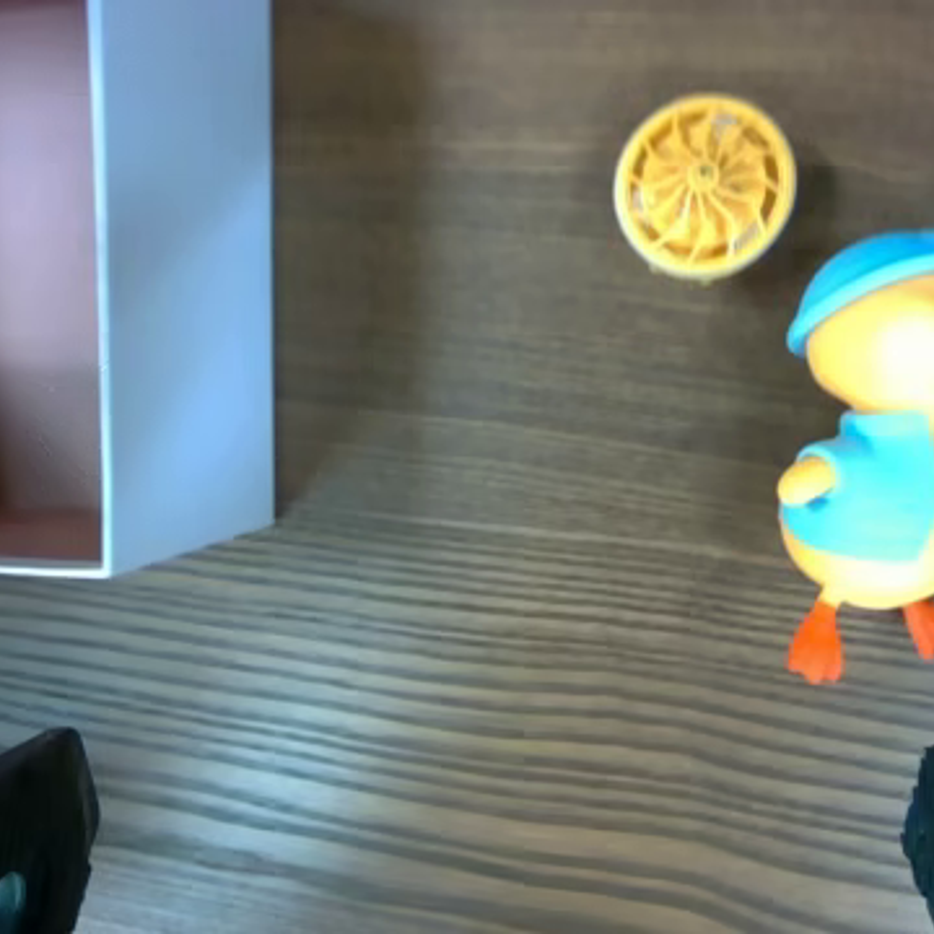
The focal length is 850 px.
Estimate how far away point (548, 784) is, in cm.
29.5
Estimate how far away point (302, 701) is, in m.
0.311
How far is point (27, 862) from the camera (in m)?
0.082
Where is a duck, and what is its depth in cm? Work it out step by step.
Pixel: (906, 335)
Edges: (889, 607), (910, 231)
Size in pixels = √((910 − 889)² + (607 − 231)²) = 377 px
Real size ≈ 10.0 cm
Depth = focal length × real size ÷ size in pixels = 850 × 10.0 ÷ 377 = 22.5 cm
